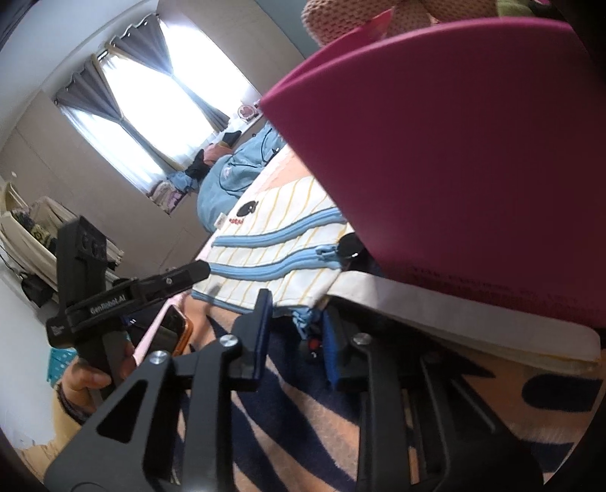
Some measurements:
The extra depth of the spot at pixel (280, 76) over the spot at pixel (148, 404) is 78 inches.
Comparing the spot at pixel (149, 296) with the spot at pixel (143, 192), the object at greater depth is the spot at pixel (143, 192).
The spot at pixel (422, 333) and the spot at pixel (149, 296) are 7 inches apart.
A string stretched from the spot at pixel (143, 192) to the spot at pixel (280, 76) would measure 70 inches.
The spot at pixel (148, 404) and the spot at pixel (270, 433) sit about 3 inches from each other.
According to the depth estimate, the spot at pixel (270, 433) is 4 inches from the camera.
